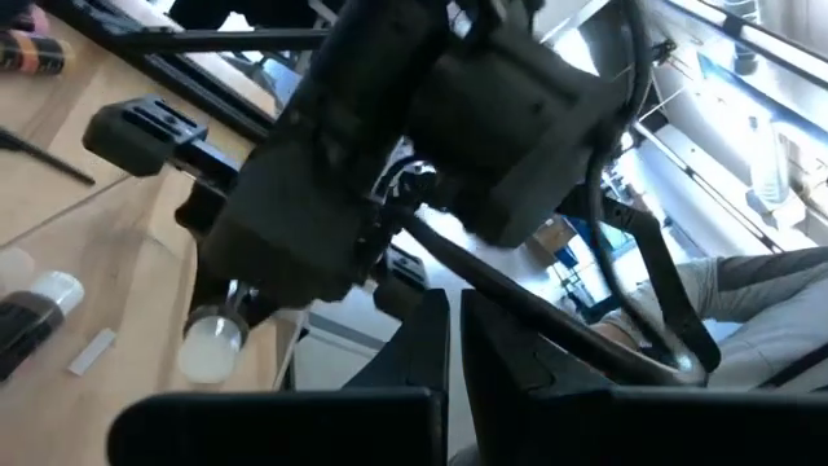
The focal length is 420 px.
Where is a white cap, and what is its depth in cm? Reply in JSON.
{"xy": [58, 286], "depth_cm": 27.0}
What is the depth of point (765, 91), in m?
3.42
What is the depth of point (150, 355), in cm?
31.6
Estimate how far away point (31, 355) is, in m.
0.26
